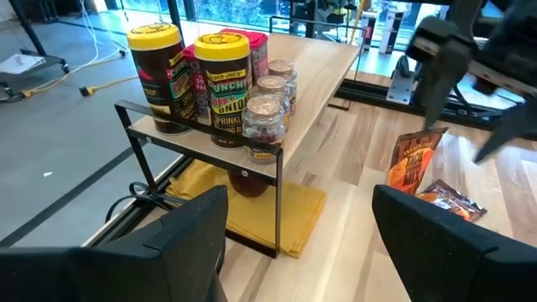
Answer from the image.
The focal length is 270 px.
For a straight-on approach to the cork-topped jar at [280, 67], shift the end effector 0 mm left and 42 mm up.
For a straight-on approach to the yellow cloth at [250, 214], shift the end effector 41 mm left and 163 mm down.
With respect to the fingers, the orange foil packet at [416, 143] is located on the right.
In the gripper's forward direction, the gap from the tips to the orange foil packet at [416, 143] measures 247 mm.
To line up with the brown packet at [439, 194], the gripper must shift right.
In camera coordinates, the yellow cloth has a depth of 396 mm.
The remaining forward travel before the fingers are even with the brown packet at [439, 194] is 282 mm.
The approach depth from the fingertips to the cork-topped jar at [280, 67] is about 228 mm.
